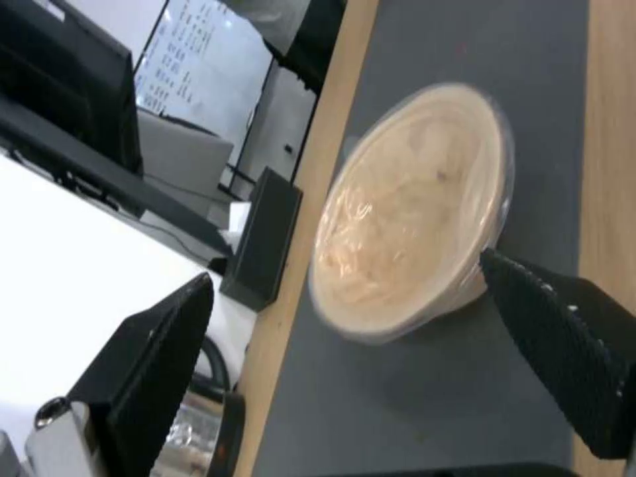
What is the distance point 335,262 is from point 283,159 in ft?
10.136

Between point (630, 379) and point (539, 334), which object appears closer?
point (630, 379)

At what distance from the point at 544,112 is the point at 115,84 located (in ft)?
2.365

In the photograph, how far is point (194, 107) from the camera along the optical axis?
2.563 m

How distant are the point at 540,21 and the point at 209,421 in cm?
57.3

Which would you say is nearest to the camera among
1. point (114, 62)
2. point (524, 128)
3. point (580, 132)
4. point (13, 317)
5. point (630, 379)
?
point (630, 379)

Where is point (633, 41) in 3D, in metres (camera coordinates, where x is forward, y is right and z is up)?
(0.189, 0.189, 0.091)

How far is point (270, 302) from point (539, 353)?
1.880 ft

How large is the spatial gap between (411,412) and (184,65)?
2.829 metres

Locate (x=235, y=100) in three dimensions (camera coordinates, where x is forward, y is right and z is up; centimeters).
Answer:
(273.3, -70.3, 92.5)

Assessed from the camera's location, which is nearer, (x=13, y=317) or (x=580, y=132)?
(x=580, y=132)

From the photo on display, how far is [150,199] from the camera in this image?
2.552ft

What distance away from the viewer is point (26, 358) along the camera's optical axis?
540 mm

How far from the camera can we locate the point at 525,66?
0.833 feet

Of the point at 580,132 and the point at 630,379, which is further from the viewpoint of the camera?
the point at 580,132

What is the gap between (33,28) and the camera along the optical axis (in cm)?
59.5

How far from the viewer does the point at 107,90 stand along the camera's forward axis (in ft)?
2.126

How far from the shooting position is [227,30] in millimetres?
2740

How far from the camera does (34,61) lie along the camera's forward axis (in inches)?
25.64

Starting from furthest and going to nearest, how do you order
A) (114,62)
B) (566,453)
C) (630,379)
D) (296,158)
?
1. (296,158)
2. (114,62)
3. (566,453)
4. (630,379)

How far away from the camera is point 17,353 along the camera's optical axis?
535 millimetres

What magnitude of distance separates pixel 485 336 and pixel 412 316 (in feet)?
0.240

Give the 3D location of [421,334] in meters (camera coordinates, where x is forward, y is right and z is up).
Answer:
(0.258, 0.084, -0.055)
